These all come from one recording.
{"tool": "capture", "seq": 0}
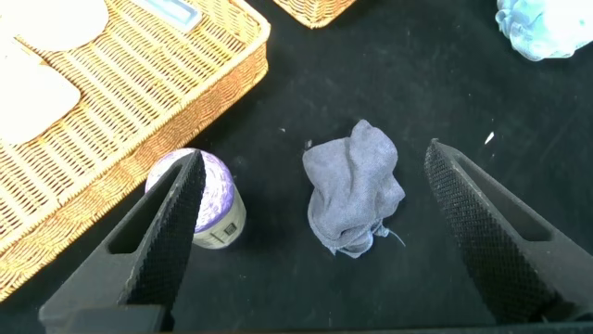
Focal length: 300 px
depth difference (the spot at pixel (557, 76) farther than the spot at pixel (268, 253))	11.7 cm
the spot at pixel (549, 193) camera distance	35.4 cm
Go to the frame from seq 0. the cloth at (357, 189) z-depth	27.4 cm
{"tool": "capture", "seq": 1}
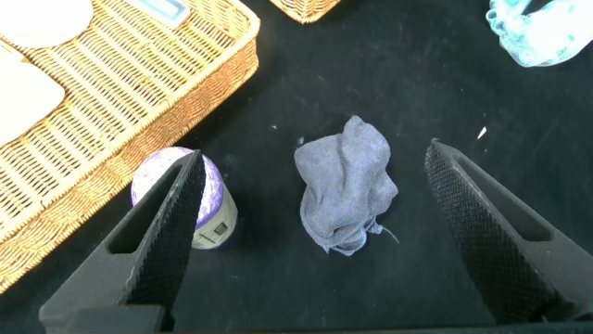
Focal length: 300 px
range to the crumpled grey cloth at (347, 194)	26.6 cm
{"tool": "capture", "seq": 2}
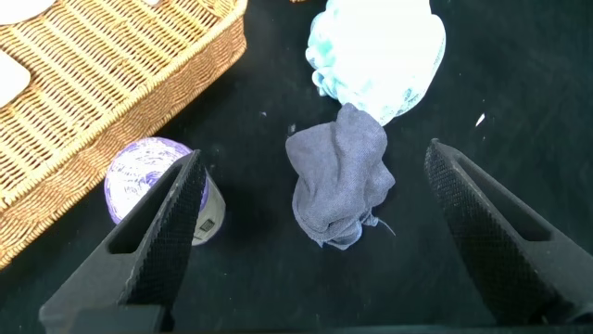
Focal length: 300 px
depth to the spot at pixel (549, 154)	35.8 cm
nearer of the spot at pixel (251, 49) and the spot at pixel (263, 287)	The spot at pixel (263, 287)
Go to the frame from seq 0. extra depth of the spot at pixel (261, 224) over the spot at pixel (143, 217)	22.9 cm
